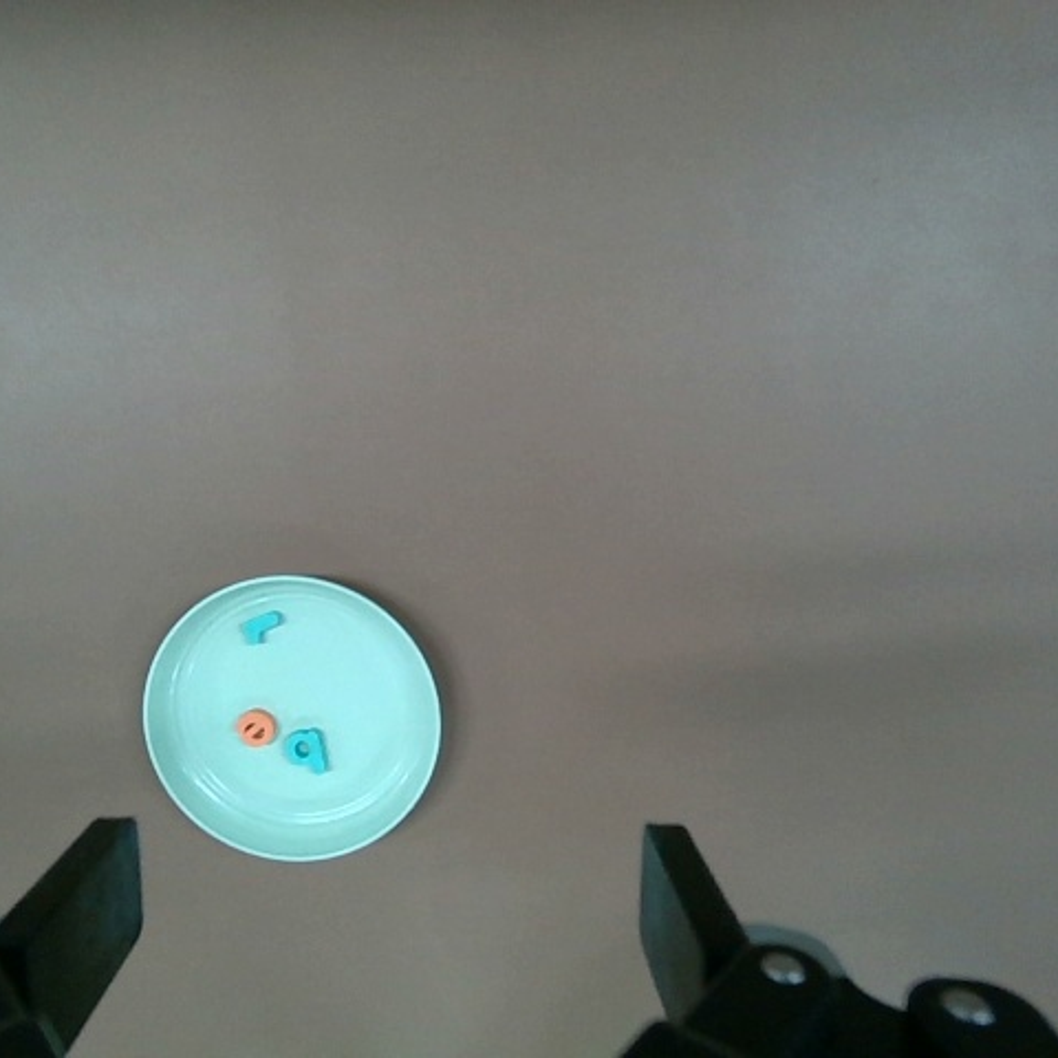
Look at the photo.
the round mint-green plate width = 0.197 m
